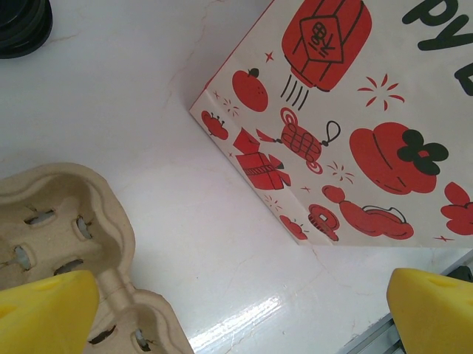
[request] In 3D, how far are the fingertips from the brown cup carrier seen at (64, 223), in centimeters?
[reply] About 20.5 cm.
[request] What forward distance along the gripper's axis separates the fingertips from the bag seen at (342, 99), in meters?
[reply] About 0.105 m.
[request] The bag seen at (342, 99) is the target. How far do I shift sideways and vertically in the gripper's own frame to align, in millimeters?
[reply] 60 mm to the right and 39 mm up.
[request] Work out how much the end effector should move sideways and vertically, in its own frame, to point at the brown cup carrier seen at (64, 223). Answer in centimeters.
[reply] 14.5 cm to the left and 6.6 cm down.
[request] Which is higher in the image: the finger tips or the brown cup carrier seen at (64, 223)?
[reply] The brown cup carrier seen at (64, 223).
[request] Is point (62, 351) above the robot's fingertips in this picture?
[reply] No.
